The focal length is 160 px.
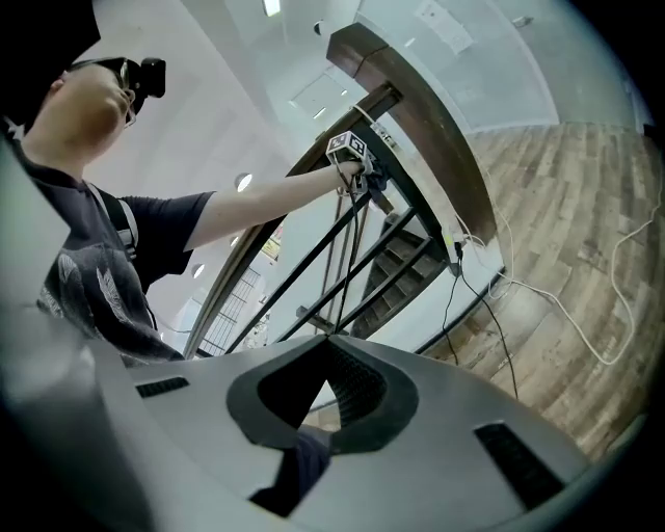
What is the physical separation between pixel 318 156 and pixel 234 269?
1.677ft

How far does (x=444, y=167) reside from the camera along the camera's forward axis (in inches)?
19.19

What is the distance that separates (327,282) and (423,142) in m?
2.082

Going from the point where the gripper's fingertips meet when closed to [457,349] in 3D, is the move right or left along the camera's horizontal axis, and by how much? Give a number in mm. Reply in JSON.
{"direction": "right", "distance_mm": 659}

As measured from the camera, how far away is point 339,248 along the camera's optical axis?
214.5cm

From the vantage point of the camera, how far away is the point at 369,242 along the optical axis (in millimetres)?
2110

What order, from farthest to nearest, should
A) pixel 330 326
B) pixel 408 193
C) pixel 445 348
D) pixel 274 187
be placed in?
pixel 330 326
pixel 445 348
pixel 408 193
pixel 274 187

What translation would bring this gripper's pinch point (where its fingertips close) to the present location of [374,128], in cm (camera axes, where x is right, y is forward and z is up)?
(15.3, 30.9, 49.0)

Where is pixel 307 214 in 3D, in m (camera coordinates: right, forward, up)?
(-0.292, 1.931, 0.593)

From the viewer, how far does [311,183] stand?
1.162 ft

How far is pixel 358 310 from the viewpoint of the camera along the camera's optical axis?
740 mm

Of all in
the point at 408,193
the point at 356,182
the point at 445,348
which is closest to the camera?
the point at 356,182

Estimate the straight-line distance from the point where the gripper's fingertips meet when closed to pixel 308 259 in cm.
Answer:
50.6

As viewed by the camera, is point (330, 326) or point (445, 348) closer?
point (445, 348)

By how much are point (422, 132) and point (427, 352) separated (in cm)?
105.5

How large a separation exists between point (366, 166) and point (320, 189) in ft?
0.475

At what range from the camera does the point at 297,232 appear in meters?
2.019

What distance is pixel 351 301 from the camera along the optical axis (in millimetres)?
2536

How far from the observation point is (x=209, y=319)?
0.645m

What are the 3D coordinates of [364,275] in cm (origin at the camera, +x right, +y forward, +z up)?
(51.4, 233.7, -21.9)

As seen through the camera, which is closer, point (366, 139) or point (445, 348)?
point (366, 139)

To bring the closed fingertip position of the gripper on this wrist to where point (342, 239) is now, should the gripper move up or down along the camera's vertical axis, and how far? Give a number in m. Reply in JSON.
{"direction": "up", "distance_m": 0.347}

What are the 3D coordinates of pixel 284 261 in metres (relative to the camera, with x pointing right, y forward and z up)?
(-0.652, 2.179, 0.001)

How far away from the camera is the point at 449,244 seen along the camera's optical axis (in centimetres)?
56.9

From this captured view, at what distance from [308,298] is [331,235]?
2048mm

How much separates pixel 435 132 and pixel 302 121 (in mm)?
2761
